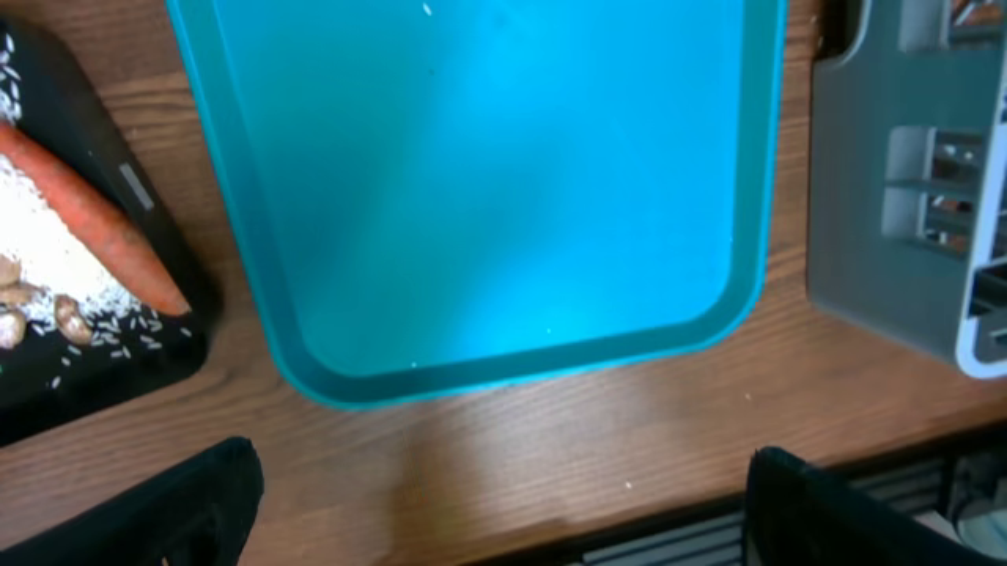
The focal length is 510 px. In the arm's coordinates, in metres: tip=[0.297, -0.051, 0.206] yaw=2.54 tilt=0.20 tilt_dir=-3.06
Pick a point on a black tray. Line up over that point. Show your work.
Black tray: at (65, 120)
Where the gripper would land: (446, 223)
Gap right in the picture ~ -0.184 m
Gap up in the picture ~ 0.056 m
Picture right, in the arm's axes = (cos(yaw), sin(yaw)) = (cos(2.54), sin(2.54)) = (-0.824, 0.566)
Picture up, in the arm's axes = (-sin(yaw), cos(yaw)) = (-0.566, -0.824)
Move = gap right * picture right + gap up * picture up = -0.184 * (-0.824, 0.566) + 0.056 * (-0.566, -0.824) = (0.120, -0.150) m
New position = tip + move = (0.297, -0.051) + (0.120, -0.150) = (0.417, -0.201) m
Length of the move = sqrt(0.120**2 + (-0.150)**2) = 0.192 m
Lined up to begin with (within 0.02 m)? 0.192 >= 0.02, so no
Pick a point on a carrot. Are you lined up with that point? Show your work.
Carrot: at (96, 220)
Where the gripper would land: (446, 223)
Gap right in the picture ~ -0.169 m
Gap up in the picture ~ 0.010 m
Picture right, in the arm's axes = (cos(yaw), sin(yaw)) = (cos(2.54), sin(2.54)) = (-0.824, 0.566)
Picture up, in the arm's axes = (-sin(yaw), cos(yaw)) = (-0.566, -0.824)
Move = gap right * picture right + gap up * picture up = -0.169 * (-0.824, 0.566) + 0.010 * (-0.566, -0.824) = (0.134, -0.104) m
New position = tip + move = (0.297, -0.051) + (0.134, -0.104) = (0.431, -0.155) m
Length of the move = sqrt(0.134**2 + (-0.104)**2) = 0.170 m
Lined up (within 0.02 m)? 0.170 >= 0.02, so no
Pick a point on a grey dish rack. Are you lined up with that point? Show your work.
Grey dish rack: at (907, 246)
Where the gripper would land: (446, 223)
Gap right in the picture ~ 0.242 m
Gap up in the picture ~ -0.004 m
Picture right, in the arm's axes = (cos(yaw), sin(yaw)) = (cos(2.54), sin(2.54)) = (-0.824, 0.566)
Picture up, in the arm's axes = (-sin(yaw), cos(yaw)) = (-0.566, -0.824)
Move = gap right * picture right + gap up * picture up = 0.242 * (-0.824, 0.566) + (-0.004) * (-0.566, -0.824) = (-0.197, 0.140) m
New position = tip + move = (0.297, -0.051) + (-0.197, 0.140) = (0.100, 0.089) m
Length of the move = sqrt((-0.197)**2 + 0.140**2) = 0.242 m
Lined up (within 0.02 m)? 0.242 >= 0.02, so no
